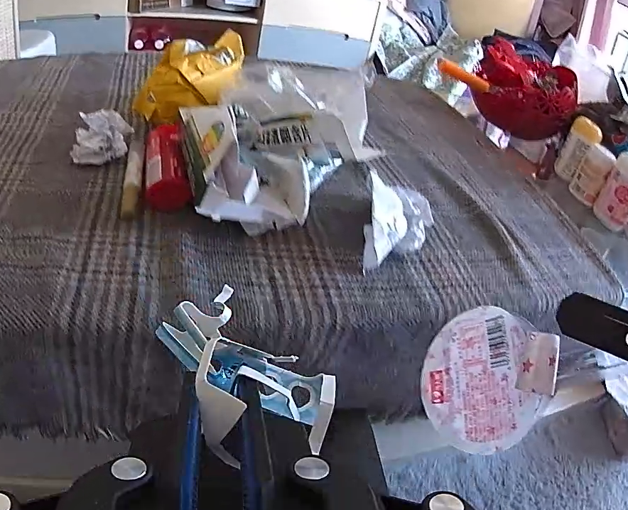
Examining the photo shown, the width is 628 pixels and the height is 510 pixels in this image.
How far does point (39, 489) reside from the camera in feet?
1.299

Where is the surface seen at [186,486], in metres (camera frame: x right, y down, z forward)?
(-0.023, 0.045, 0.073)

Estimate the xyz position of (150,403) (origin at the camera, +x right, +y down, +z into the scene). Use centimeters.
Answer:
(-11.0, 10.3, 27.4)

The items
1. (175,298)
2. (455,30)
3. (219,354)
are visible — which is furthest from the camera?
(455,30)

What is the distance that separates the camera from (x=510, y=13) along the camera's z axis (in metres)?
1.660

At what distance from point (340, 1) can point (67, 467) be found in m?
1.689

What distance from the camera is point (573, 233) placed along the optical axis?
46.0cm

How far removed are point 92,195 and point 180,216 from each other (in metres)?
0.073

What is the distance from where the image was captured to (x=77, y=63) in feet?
1.685

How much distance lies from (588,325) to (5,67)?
706 millimetres

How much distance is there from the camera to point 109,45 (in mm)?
1377

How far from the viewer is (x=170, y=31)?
153.7 cm

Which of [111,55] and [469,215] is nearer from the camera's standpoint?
[469,215]

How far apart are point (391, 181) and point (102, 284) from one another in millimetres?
288

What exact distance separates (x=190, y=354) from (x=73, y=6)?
1.635m

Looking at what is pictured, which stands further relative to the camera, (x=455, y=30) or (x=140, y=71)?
(x=455, y=30)

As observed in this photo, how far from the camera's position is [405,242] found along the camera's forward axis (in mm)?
323

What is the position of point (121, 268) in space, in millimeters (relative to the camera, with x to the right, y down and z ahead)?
(-118, 8, 252)

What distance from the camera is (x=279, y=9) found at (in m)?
1.465

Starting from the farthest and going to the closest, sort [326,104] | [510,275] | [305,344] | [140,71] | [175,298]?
[140,71] > [510,275] > [326,104] > [305,344] > [175,298]

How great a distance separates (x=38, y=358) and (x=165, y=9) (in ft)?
5.301

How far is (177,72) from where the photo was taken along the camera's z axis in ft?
1.119

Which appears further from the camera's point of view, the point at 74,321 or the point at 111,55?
the point at 111,55
